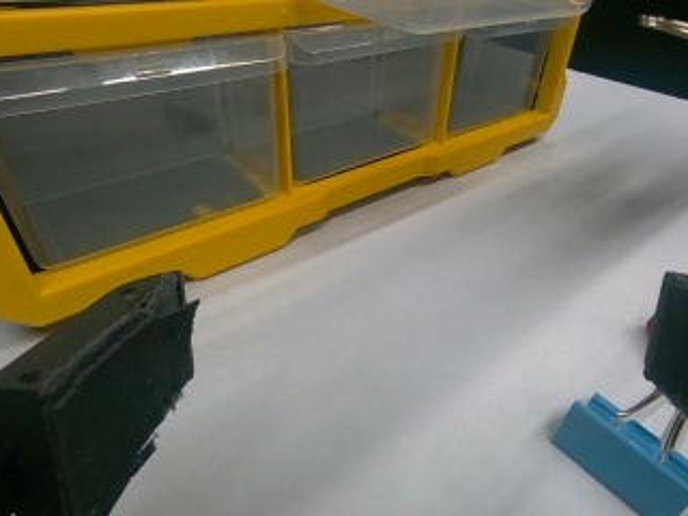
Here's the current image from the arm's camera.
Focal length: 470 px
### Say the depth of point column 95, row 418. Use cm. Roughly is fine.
7 centimetres

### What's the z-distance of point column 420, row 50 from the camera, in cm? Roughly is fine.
26 centimetres

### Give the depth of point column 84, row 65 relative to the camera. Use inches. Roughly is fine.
6 inches

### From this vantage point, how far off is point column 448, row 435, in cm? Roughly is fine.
17 centimetres

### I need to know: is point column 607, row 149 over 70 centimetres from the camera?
no

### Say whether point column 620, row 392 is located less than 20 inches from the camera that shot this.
yes

